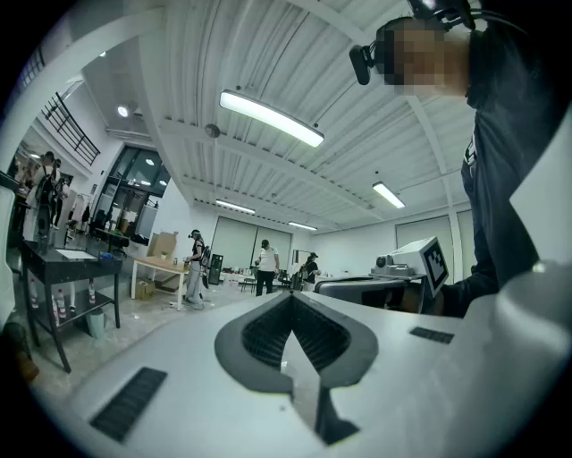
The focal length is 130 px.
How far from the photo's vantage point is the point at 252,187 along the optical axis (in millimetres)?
3594

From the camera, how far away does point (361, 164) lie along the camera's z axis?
223.0 centimetres

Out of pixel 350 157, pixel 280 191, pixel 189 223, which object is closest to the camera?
pixel 350 157

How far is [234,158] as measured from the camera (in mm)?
2523

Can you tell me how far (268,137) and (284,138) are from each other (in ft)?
0.858

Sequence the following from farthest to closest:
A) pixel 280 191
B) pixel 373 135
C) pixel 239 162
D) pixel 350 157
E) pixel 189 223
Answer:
pixel 189 223, pixel 280 191, pixel 239 162, pixel 350 157, pixel 373 135

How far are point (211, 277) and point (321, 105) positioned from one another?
536.3 centimetres

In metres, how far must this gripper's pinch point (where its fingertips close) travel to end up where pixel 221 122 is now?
2.499

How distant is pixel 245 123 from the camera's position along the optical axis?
1.704 meters

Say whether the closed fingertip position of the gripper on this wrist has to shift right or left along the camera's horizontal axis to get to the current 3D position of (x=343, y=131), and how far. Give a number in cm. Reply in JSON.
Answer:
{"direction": "right", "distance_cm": 81.4}

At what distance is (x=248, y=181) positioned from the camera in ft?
10.882

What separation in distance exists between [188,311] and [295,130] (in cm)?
320.5

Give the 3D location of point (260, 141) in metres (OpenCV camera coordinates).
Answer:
(-0.469, -1.450, 2.048)

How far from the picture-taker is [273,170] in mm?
2792

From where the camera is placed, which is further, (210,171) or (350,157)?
(210,171)

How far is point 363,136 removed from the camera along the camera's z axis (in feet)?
5.496

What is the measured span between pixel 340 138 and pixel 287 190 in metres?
1.948

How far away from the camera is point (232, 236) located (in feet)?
16.549

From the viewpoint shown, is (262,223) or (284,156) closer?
(284,156)

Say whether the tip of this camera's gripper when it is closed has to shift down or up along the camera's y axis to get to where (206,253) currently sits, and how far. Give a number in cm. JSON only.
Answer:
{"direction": "down", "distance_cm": 51.7}

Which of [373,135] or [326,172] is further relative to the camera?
[326,172]

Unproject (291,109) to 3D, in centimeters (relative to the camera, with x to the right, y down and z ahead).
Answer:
(4.6, -153.4, 143.5)

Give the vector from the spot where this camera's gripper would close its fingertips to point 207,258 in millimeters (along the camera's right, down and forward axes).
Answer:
(-1756, 619, 2543)

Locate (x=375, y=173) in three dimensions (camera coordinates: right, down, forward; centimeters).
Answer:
(179.1, -109.0, 238.4)

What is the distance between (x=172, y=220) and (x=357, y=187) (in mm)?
6275

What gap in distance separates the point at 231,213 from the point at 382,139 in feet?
17.266

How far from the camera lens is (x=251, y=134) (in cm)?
190.4
